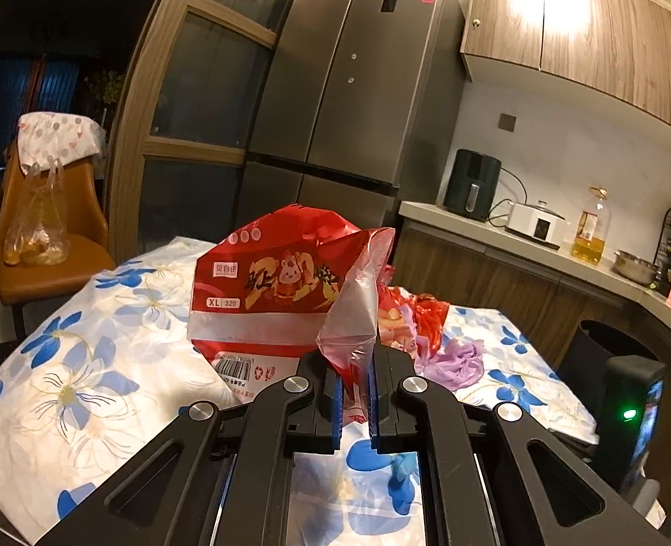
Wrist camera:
Please verify whether the lens is less than 20 centimetres from the big red plastic bag. Answer 'skip' if you can't see it.
=> yes
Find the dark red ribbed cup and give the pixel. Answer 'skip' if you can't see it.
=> skip
From the camera's viewpoint, is the black air fryer closer in than the surface at (x=267, y=323)? Answer 'skip' if you can't see it.
=> no
What's the camera's distance to the tall grey fridge located at (x=360, y=82)? Report lengths in cm. Answer in a sentence. Answer 'skip' if you can't see it.
=> In camera coordinates, the tall grey fridge located at (x=360, y=82) has a depth of 92.7 centimetres.
